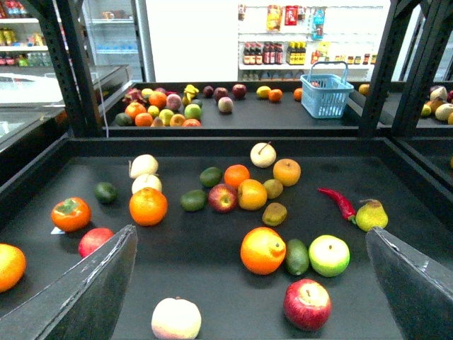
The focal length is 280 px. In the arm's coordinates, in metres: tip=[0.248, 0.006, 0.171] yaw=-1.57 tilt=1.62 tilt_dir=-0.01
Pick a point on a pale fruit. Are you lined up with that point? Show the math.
Pale fruit: pixel (176, 317)
Spot straight below the gripper: below the picture
Gap right in the picture ≈ -0.098 m
Gap up in the picture ≈ 0.217 m
Picture right, in the arm's axes = (cos(yaw), sin(yaw)) = (cos(-1.57), sin(-1.57)) = (0.001, -1.000)
Picture up, in the arm's axes = (-sin(yaw), cos(yaw)) = (1.000, 0.001)
Move = gap right · picture right + gap up · picture up = -0.098 · (0.001, -1.000) + 0.217 · (1.000, 0.001) = (0.217, 0.098) m
New position = tip + move = (0.248, 0.006) + (0.217, 0.098) = (0.465, 0.104) m
Distance to move = √(0.217² + 0.098²) = 0.238 m
Lined up (within 0.02 m)? 0.238 ≥ 0.02, so no
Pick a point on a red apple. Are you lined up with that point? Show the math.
Red apple: pixel (306, 304)
Spot straight below the gripper: below the picture
Gap right in the picture ≈ 0.117 m
Gap up in the picture ≈ 0.238 m
Picture right, in the arm's axes = (cos(yaw), sin(yaw)) = (cos(-1.57), sin(-1.57)) = (0.001, -1.000)
Picture up, in the arm's axes = (-sin(yaw), cos(yaw)) = (1.000, 0.001)
Move = gap right · picture right + gap up · picture up = 0.117 · (0.001, -1.000) + 0.238 · (1.000, 0.001) = (0.238, -0.117) m
New position = tip + move = (0.248, 0.006) + (0.238, -0.117) = (0.486, -0.111) m
Distance to move = √(0.238² + (-0.117)²) = 0.265 m
Lined up (within 0.02 m)? 0.265 ≥ 0.02, so no
